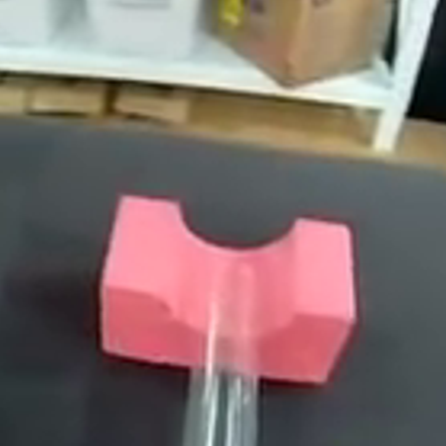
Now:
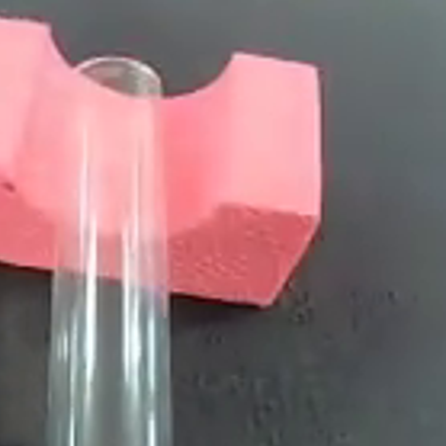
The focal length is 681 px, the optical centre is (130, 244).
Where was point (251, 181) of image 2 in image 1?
[311, 298]
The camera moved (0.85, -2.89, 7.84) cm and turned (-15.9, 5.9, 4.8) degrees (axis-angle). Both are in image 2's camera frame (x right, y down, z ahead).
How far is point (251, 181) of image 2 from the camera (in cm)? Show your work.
Match in image 1: (311, 298)
Lens distortion: too large to triangulate
Estimated depth ≈ 12.9 cm
